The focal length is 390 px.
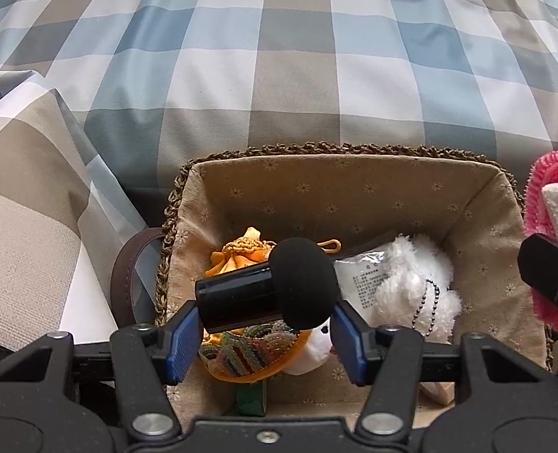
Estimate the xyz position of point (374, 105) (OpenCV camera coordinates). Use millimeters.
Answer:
(70, -87, 269)

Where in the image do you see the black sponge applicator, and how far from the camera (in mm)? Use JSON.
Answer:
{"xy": [265, 290], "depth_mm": 134}

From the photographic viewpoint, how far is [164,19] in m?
0.304

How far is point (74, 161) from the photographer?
201 mm

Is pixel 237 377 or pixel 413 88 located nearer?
pixel 237 377

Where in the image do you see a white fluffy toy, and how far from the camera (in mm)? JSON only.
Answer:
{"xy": [415, 290], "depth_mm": 222}

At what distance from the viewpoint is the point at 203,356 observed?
7.88 inches

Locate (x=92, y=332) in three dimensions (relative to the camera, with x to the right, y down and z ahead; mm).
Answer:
(-66, 38, 123)

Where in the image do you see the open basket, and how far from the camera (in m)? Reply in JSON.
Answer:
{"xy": [318, 183], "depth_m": 0.258}

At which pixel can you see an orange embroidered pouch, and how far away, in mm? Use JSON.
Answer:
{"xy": [250, 352], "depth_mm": 190}

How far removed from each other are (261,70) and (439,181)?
0.154 m

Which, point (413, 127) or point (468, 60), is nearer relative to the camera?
point (413, 127)

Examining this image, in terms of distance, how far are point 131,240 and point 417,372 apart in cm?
16.7

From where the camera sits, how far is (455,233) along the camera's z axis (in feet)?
0.954

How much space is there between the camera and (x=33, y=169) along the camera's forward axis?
0.152 m

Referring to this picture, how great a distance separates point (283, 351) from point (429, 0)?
36.1 centimetres

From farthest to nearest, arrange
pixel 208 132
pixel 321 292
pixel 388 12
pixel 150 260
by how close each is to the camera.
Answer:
pixel 388 12 → pixel 208 132 → pixel 150 260 → pixel 321 292

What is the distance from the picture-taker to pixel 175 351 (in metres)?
0.098

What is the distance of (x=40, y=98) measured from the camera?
0.206m

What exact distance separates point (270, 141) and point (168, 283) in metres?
0.116

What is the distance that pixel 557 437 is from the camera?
46 mm

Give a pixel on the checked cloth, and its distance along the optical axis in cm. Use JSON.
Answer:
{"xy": [265, 60], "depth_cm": 28.4}
